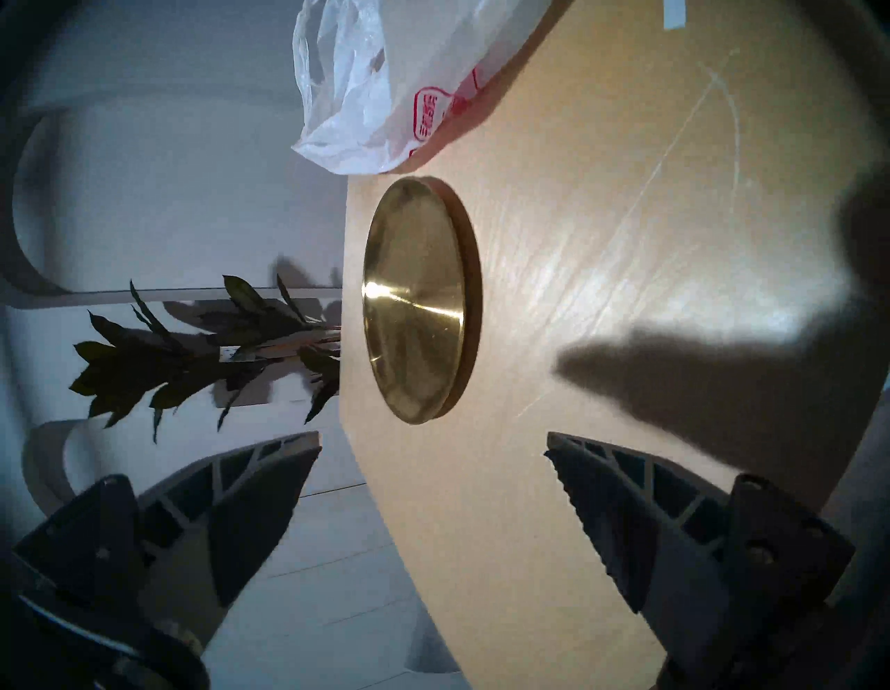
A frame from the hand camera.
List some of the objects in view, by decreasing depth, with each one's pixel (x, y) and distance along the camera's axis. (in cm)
green leafy plant: [118, 374]; 90.2 cm
round gold metal tray: [414, 290]; 32.1 cm
white plastic bag: [375, 79]; 19.0 cm

